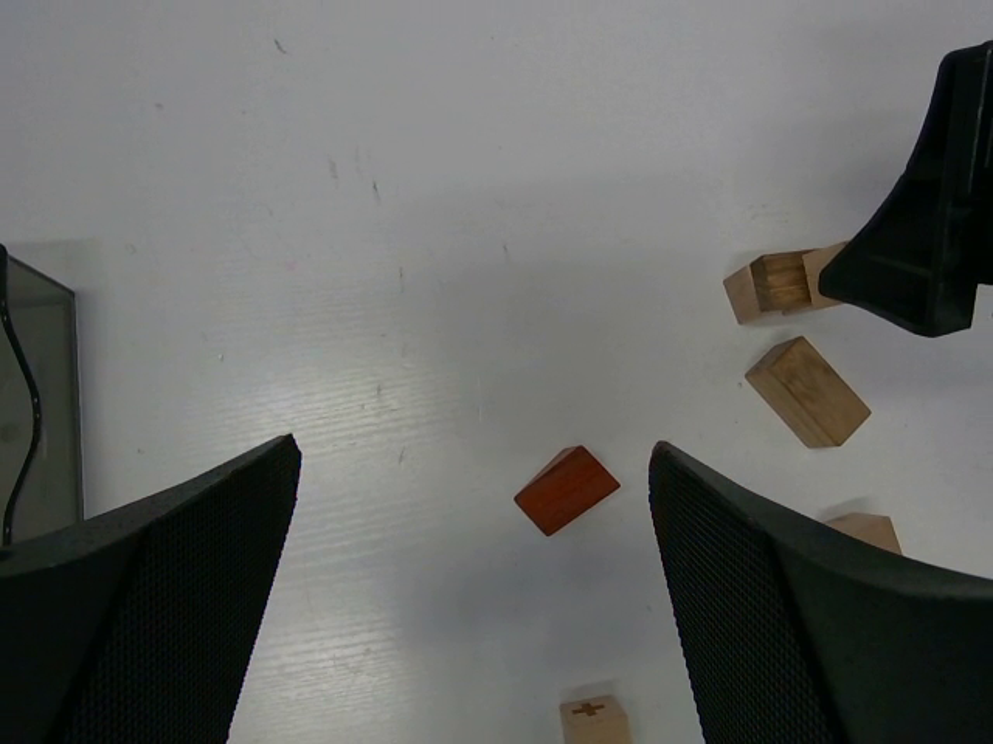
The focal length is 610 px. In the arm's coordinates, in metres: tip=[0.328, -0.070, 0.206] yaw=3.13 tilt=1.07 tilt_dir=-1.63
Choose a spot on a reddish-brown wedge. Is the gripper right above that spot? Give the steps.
Reddish-brown wedge: at (567, 489)
Spot straight below the gripper: (453, 473)
Gap right in the image ≈ 0.061 m
Gap up in the image ≈ -0.008 m
Image right, in the arm's axes = (cos(yaw), sin(yaw)) = (cos(3.13), sin(3.13)) = (-1.000, 0.012)
Image up, in the arm's axes = (-sin(yaw), cos(yaw)) = (-0.012, -1.000)
Move = gap right × image right + gap up × image up = 0.061 × (-1.000, 0.012) + (-0.008) × (-0.012, -1.000) = (-0.061, 0.009) m
New position = tip + move = (0.328, -0.070) + (-0.061, 0.009) = (0.267, -0.061) m
Distance to move = √((-0.061)² + 0.009²) = 0.062 m
Lined up (within 0.02 m)? 0.062 ≥ 0.02, so no
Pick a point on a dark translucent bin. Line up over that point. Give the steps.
Dark translucent bin: at (31, 403)
Spot straight below the gripper: (453, 473)
Gap right in the image ≈ -0.209 m
Gap up in the image ≈ 0.029 m
Image right, in the arm's axes = (cos(yaw), sin(yaw)) = (cos(3.13), sin(3.13)) = (-1.000, 0.012)
Image up, in the arm's axes = (-sin(yaw), cos(yaw)) = (-0.012, -1.000)
Move = gap right × image right + gap up × image up = -0.209 × (-1.000, 0.012) + 0.029 × (-0.012, -1.000) = (0.209, -0.032) m
New position = tip + move = (0.328, -0.070) + (0.209, -0.032) = (0.537, -0.102) m
Distance to move = √(0.209² + (-0.032)²) = 0.211 m
Already lined up (within 0.02 m)? 0.211 ≥ 0.02, so no
